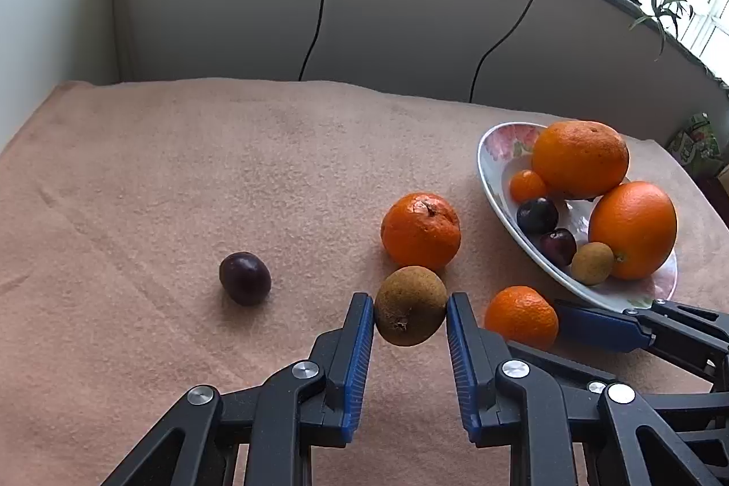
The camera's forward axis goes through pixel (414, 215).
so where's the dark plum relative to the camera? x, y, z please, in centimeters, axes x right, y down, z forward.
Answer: [-7.0, 2.8, 13.6]
